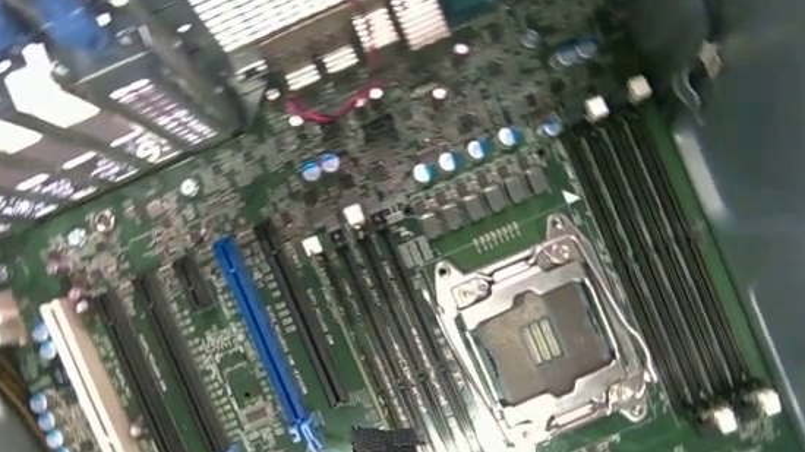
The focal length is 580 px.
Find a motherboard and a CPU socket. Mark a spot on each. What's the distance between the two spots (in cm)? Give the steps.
Motherboard: pixel (472, 262), depth ≈ 26.6 cm
CPU socket: pixel (540, 332), depth ≈ 26.3 cm
Offset across the image ≈ 4.5 cm
Depth offset = 26.6 - 26.3 = 0.3 cm
Distance = √(offset across the image² + depth offset²) = √(4.5² + 0.3²) = 4.5 cm
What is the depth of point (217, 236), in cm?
26.9
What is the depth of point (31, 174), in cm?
21.2
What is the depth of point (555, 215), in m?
0.263
